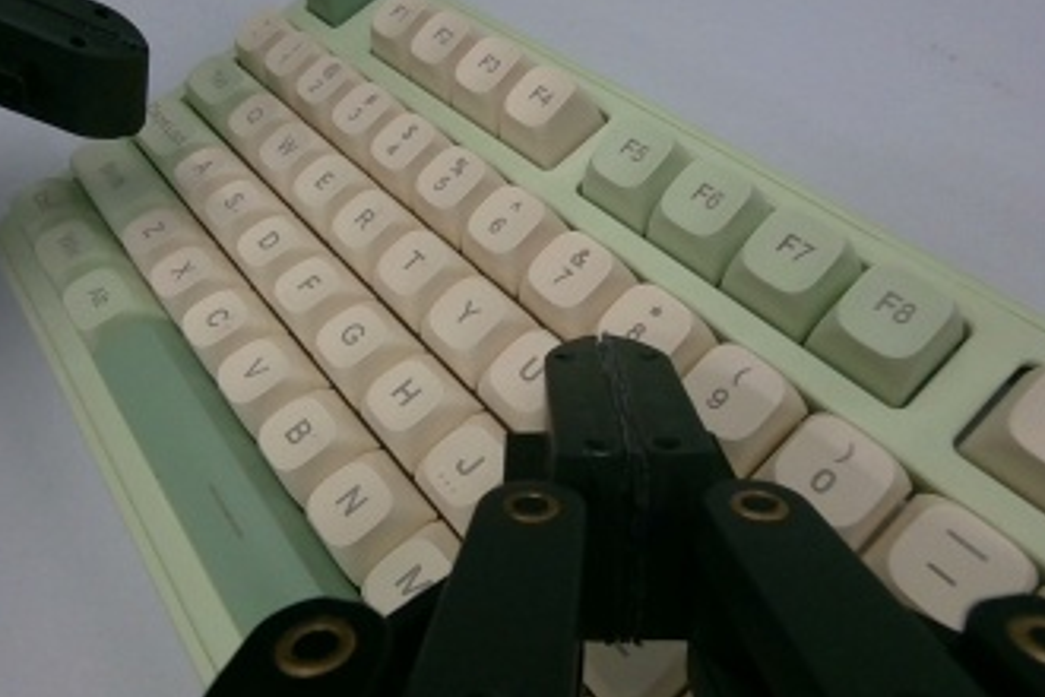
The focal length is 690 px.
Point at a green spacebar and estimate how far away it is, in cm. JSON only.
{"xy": [267, 562], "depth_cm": 11.6}
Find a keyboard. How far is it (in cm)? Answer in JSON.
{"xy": [400, 204], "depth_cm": 15.8}
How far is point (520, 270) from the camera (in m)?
0.135
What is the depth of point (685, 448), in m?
0.072
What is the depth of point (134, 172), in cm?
18.1
